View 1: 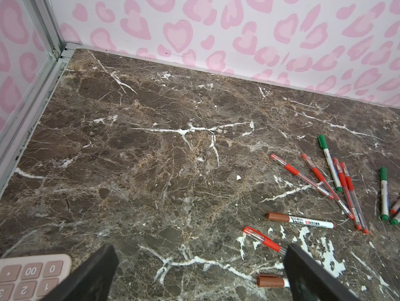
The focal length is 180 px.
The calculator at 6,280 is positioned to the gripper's left.
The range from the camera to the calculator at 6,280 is twenty centimetres.
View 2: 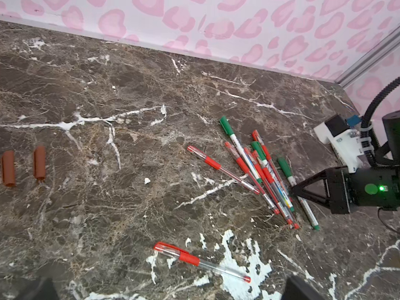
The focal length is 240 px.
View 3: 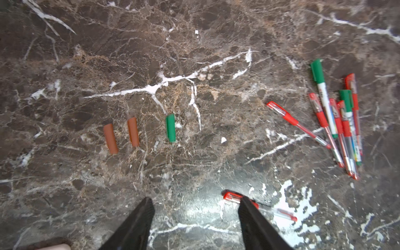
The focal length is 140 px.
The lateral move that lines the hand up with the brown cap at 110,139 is twelve centimetres to the left.
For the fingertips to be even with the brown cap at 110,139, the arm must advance twelve centimetres.
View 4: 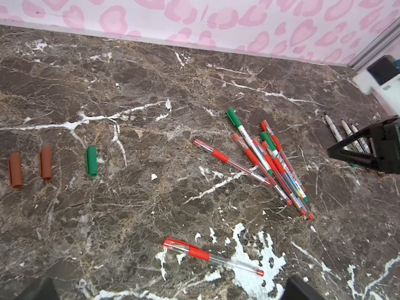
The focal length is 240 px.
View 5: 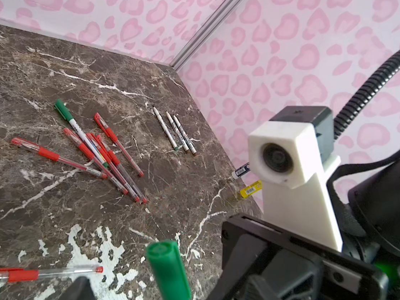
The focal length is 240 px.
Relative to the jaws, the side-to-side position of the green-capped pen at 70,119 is seventeen centimetres to the left.
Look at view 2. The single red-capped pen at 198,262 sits twenty-five centimetres from the gripper's fingertips.
